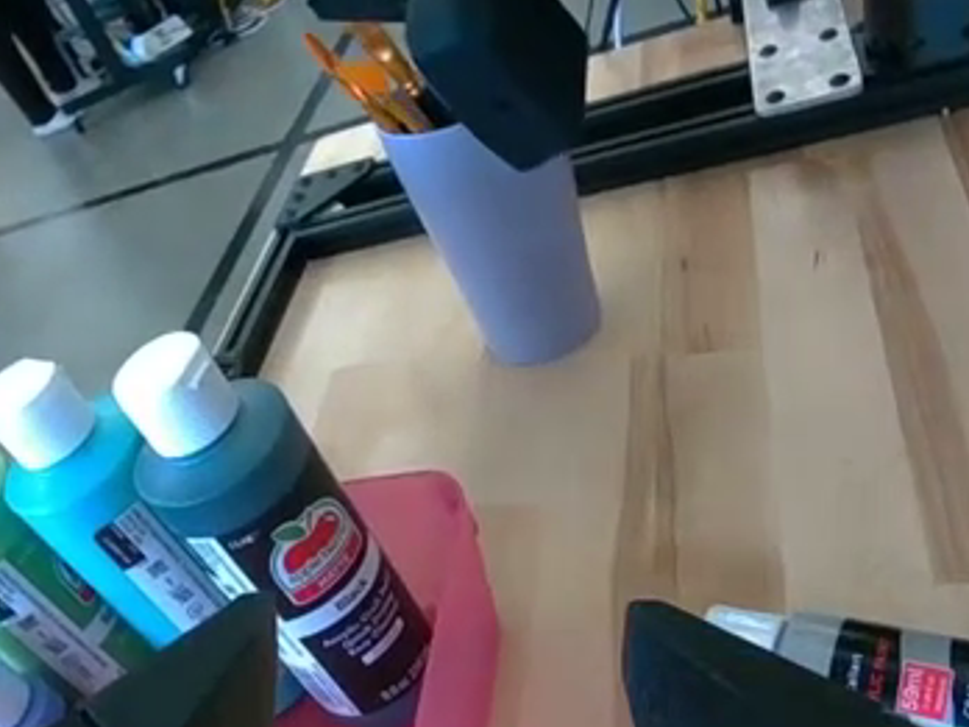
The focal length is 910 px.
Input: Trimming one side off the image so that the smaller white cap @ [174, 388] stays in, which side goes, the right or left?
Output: right
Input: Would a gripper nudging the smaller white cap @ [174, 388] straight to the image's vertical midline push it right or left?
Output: right
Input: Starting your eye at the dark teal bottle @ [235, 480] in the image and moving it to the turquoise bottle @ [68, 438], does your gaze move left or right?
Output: left
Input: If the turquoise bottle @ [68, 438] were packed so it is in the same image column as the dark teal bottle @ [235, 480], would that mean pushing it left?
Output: no
